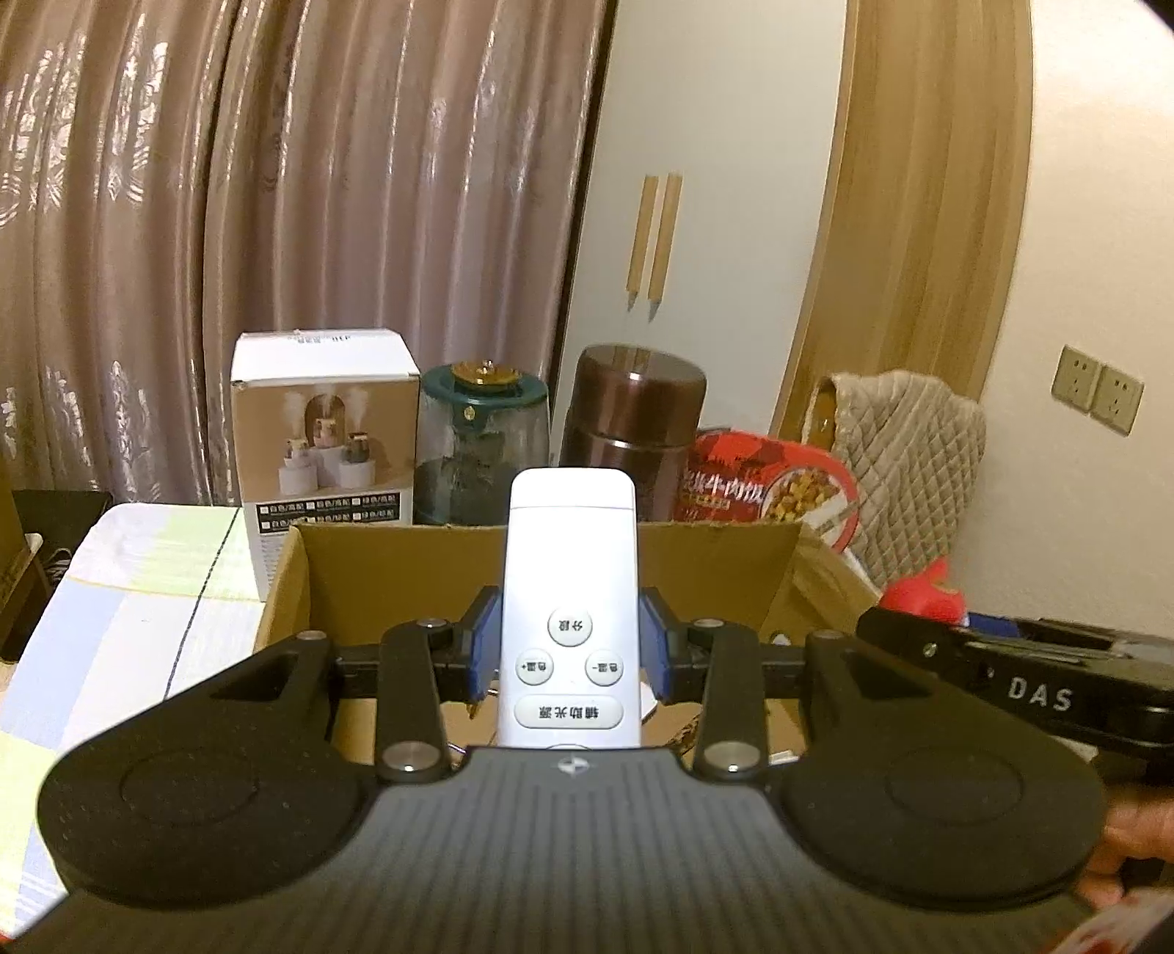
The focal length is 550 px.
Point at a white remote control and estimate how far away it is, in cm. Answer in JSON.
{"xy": [573, 580], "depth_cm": 15.0}
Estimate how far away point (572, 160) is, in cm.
114.8
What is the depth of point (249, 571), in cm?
40.4
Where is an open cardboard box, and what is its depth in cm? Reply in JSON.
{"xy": [412, 580], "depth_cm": 30.2}
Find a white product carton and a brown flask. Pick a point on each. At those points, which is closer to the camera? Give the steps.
White product carton: at (323, 434), depth ≈ 34.5 cm
Brown flask: at (632, 434), depth ≈ 43.5 cm
Compare the depths: 34.5 < 43.5
Closer: white product carton
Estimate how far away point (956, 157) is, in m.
0.541
